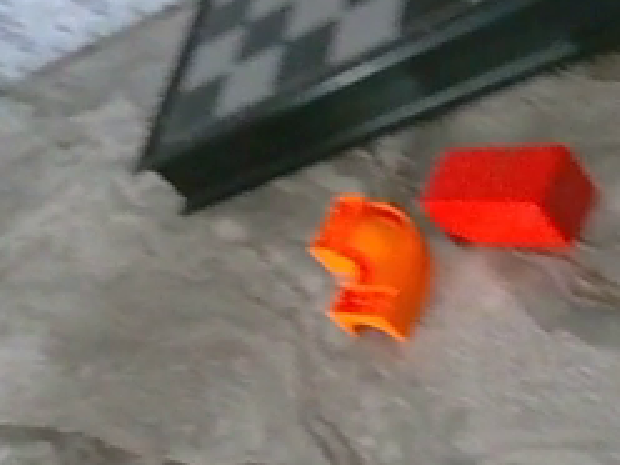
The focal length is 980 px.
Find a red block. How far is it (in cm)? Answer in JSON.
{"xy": [526, 198], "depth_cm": 36.5}
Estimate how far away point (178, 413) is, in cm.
47.7
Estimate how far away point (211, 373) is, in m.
0.480
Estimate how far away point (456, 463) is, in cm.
35.5
